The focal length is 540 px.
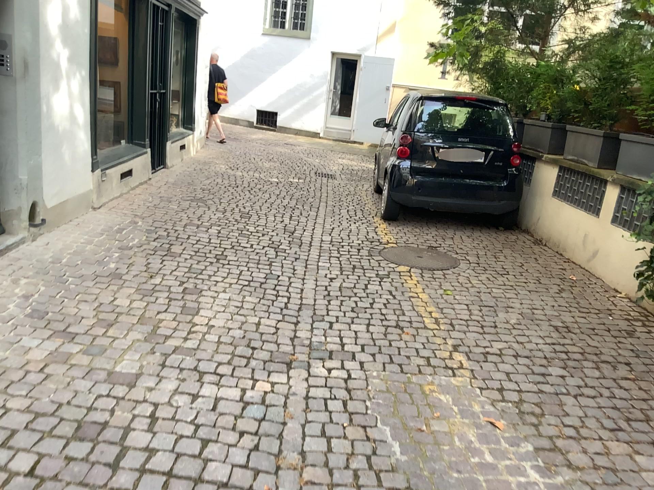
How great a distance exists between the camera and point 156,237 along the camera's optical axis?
466cm

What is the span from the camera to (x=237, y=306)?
3504mm

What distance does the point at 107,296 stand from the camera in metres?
3.36

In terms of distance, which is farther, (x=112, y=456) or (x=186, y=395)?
(x=186, y=395)

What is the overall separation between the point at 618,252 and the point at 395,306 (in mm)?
2259

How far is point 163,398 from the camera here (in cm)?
240

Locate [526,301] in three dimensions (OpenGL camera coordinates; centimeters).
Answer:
(155, -42, -412)

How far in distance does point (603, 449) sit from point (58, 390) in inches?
93.6

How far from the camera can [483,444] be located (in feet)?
7.62

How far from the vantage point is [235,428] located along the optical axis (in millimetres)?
2271

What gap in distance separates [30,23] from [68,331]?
7.39 ft

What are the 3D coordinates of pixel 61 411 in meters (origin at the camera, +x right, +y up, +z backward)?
(-1.06, -0.67, -2.20)

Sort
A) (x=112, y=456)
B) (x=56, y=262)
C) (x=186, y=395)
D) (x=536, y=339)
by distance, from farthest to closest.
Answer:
(x=56, y=262) > (x=536, y=339) > (x=186, y=395) > (x=112, y=456)

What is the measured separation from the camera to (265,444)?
2.20 meters

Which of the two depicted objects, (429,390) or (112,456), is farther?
(429,390)

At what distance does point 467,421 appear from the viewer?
2.49 m

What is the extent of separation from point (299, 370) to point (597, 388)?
62.7 inches

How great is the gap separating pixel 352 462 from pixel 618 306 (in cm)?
299

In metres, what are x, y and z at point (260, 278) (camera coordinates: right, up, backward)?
(-0.46, -0.25, -4.06)

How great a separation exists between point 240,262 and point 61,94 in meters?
1.96

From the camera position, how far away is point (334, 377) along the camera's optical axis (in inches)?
109

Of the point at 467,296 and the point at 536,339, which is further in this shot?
the point at 467,296

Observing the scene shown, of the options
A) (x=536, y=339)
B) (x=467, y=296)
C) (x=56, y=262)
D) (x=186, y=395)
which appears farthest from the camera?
(x=467, y=296)
